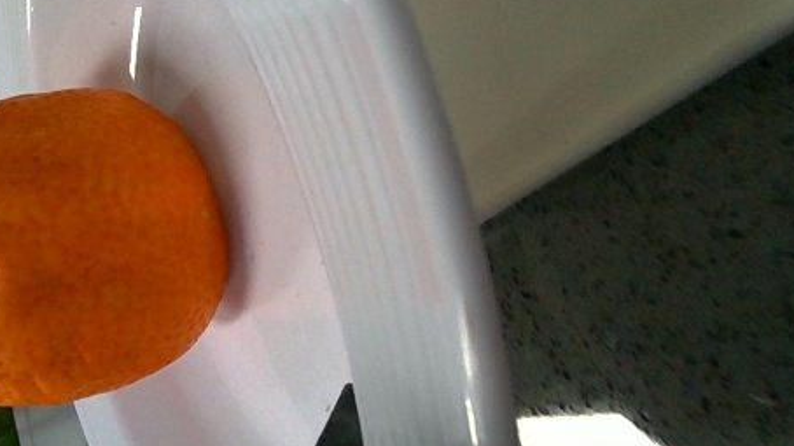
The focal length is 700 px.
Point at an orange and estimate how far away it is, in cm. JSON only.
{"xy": [51, 226], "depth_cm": 12.9}
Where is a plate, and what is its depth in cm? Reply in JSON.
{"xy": [350, 275], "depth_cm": 6.7}
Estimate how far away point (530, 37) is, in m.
0.14
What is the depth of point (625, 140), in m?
0.13
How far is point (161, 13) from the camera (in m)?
0.15
